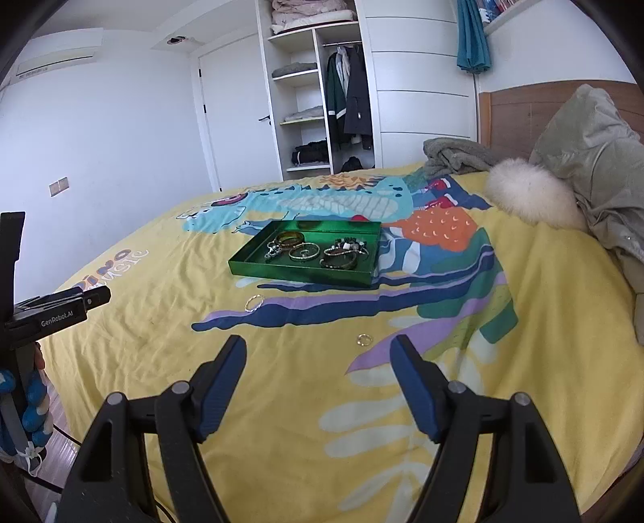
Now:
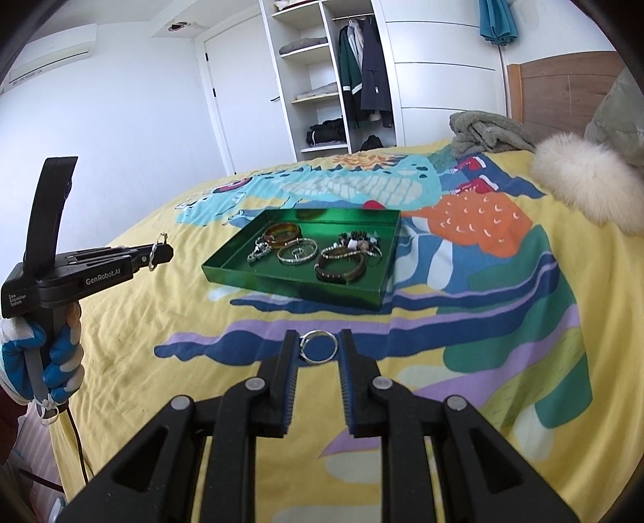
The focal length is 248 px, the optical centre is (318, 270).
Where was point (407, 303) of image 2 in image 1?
[389, 282]
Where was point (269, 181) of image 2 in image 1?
[265, 197]
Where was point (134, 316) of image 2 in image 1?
[164, 303]
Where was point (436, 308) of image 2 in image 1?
[409, 284]
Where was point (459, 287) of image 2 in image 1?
[425, 271]
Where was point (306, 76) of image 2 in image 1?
[293, 98]
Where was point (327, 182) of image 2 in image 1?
[318, 199]
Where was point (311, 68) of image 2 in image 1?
[298, 90]
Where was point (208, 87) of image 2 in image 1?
[199, 103]
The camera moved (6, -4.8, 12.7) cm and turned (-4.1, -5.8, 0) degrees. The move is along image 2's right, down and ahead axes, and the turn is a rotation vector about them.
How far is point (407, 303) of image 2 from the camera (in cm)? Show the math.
In image 1: (389, 282)
Lens distortion: small
Corrected for the turn = (389, 282) rotated by (4.1, 5.8, 0) degrees = (417, 264)
Disparity in y = 264 - 303 = -39 px
Pixels from centre = 264 - 270 = -6 px
Depth = (focal length × move down - pixels from centre × move ahead) / disparity = (248 × (-4.8) - (-6) × 12.7) / (-39) = (-1190.4 - (-76.2)) / (-39) = -1114.2 / (-39) = 28.6 cm
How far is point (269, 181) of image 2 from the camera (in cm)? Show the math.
In image 1: (265, 197)
Lens distortion: small
Corrected for the turn = (265, 197) rotated by (4.1, 5.8, 0) degrees = (290, 179)
Disparity in x = 290 - 269 = 21 px
Pixels from centre = 290 - 318 = -28 px
Depth = (focal length × move right - pixels from centre × move ahead) / disparity = (248 × 6 - (-28) × 12.7) / 21 = (1488 - (-355.6)) / 21 = 1843.6 / 21 = 87.8 cm
